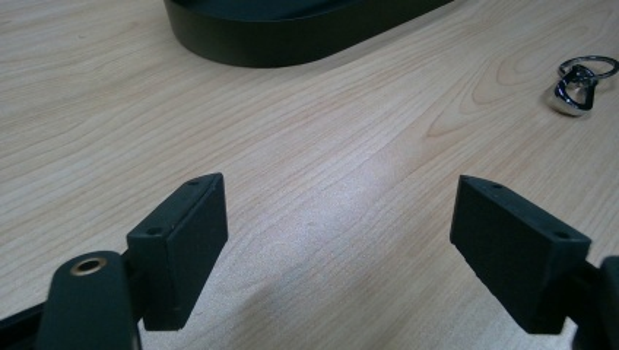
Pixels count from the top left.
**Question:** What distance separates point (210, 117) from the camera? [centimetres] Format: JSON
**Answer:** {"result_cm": 17.9}

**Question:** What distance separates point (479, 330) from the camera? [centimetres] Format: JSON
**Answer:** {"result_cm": 11.2}

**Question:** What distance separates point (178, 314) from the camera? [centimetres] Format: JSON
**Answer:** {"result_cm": 6.9}

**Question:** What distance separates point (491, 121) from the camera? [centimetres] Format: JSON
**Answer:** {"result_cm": 18.0}

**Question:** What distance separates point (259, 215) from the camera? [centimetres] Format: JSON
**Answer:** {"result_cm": 14.0}

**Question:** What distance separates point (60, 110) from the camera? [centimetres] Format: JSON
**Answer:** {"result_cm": 18.1}

